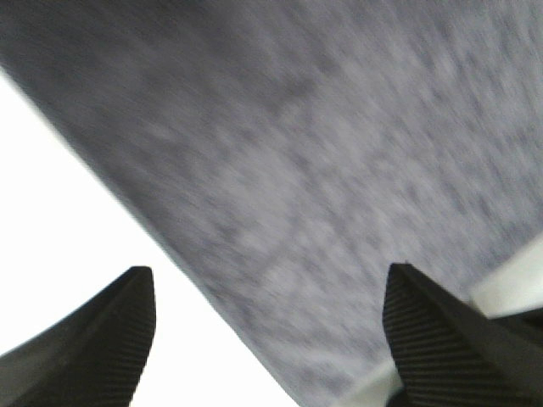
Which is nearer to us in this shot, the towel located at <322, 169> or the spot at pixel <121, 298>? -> spot at pixel <121, 298>
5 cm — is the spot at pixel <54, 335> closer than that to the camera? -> No.
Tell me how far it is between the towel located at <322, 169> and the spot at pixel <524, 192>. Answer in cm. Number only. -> 16.0
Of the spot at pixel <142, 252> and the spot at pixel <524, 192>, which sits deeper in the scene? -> spot at pixel <524, 192>
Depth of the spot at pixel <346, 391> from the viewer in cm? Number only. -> 32.3
